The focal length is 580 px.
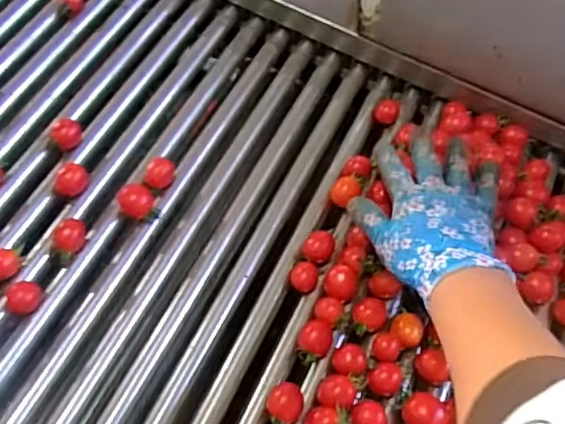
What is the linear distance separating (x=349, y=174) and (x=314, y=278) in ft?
0.37

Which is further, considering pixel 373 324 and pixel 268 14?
pixel 268 14

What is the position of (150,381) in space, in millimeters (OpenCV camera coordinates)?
(-104, 133, 436)

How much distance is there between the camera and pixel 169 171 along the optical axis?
0.52 m

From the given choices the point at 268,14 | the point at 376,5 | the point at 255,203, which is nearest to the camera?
the point at 255,203

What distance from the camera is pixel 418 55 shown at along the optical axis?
617 mm

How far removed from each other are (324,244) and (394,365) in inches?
4.62

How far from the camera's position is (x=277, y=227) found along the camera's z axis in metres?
0.53

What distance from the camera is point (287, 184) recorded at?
1.847 ft

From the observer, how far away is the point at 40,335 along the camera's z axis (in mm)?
431

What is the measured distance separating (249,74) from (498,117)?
25.7 cm

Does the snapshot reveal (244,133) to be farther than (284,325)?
Yes

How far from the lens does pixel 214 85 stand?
611mm

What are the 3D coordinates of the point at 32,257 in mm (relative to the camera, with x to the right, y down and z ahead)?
(-207, 37, 459)

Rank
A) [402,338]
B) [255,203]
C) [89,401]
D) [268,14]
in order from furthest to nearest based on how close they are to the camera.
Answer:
[268,14] → [255,203] → [402,338] → [89,401]

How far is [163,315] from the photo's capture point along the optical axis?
0.47 metres

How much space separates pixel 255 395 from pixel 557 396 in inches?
9.41

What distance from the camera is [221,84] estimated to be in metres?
0.61

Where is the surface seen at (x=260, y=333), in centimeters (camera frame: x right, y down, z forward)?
(-1.9, 10.2, 47.5)

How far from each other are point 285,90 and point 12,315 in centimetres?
35.7

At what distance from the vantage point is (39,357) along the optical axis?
0.42 m

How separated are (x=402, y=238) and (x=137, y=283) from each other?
218mm

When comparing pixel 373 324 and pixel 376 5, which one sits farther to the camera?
pixel 376 5
